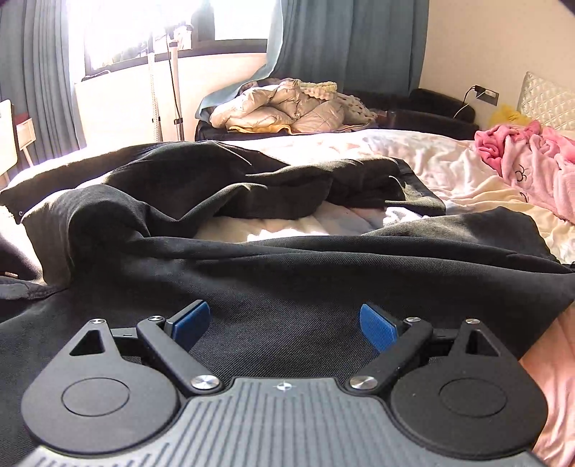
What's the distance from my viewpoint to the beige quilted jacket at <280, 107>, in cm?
About 115.3 cm.
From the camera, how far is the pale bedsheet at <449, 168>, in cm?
Looks like 55.9 cm.
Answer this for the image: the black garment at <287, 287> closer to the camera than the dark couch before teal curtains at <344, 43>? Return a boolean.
True
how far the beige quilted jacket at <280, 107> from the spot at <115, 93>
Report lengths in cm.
105.7 cm
